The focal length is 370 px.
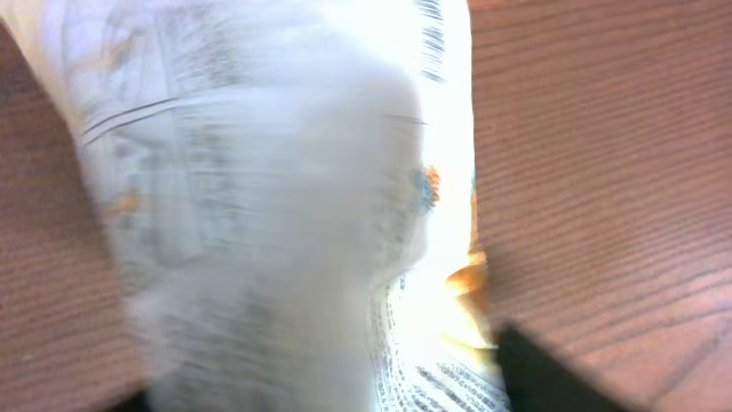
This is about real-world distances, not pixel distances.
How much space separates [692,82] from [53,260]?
28.0 cm

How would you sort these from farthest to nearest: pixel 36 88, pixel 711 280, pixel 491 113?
pixel 711 280 > pixel 491 113 > pixel 36 88

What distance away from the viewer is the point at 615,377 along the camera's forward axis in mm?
69

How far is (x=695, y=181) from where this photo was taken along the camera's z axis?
187 millimetres

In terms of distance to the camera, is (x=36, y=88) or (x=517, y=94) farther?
(x=517, y=94)

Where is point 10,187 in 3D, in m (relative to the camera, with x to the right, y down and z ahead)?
(-0.113, -0.006, 0.116)

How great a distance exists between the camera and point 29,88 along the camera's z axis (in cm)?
11.5

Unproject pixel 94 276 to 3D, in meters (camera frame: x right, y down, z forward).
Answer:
(-0.093, 0.024, 0.125)

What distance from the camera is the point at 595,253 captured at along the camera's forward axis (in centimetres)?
17.7

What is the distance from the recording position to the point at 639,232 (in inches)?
7.16

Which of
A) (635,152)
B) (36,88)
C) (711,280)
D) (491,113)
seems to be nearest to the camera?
(36,88)

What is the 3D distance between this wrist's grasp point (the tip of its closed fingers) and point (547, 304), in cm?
11.6

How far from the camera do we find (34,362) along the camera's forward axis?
0.406 ft

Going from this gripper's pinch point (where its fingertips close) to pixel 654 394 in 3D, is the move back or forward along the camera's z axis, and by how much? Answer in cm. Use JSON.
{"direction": "back", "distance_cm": 3.6}

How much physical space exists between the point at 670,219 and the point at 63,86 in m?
0.26

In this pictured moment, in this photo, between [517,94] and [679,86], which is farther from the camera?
[679,86]

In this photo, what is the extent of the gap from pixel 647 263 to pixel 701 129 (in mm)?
72

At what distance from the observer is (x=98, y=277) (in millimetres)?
125

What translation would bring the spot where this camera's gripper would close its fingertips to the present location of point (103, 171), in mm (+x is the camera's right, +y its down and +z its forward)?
(-85, -45, 24)

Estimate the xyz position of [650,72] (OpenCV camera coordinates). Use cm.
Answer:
(13.2, -6.3, 17.2)

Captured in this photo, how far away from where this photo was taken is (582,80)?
163 millimetres

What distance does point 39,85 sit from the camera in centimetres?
11.6

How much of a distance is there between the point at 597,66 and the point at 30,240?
0.752 ft

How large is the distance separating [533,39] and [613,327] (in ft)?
0.48

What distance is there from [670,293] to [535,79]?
0.448 ft

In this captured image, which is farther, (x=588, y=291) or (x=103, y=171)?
(x=588, y=291)

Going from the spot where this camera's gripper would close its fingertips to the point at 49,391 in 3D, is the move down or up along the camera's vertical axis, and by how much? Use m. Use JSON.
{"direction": "down", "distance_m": 0.029}
